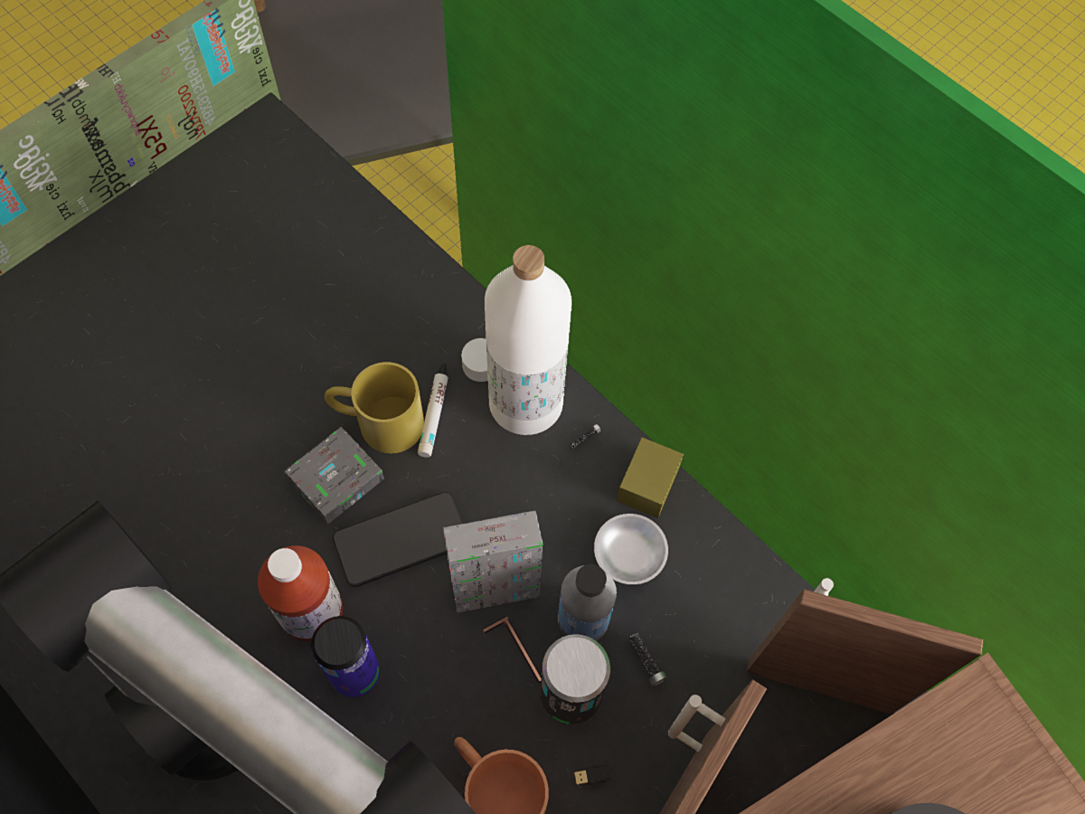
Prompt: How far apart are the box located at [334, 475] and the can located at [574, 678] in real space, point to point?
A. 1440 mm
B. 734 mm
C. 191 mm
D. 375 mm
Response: D. 375 mm

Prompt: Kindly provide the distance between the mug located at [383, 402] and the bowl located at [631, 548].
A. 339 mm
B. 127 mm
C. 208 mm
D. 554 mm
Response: A. 339 mm

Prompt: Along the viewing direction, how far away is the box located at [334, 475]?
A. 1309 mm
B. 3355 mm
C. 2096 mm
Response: A. 1309 mm

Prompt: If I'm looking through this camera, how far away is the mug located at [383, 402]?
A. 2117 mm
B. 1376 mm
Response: B. 1376 mm

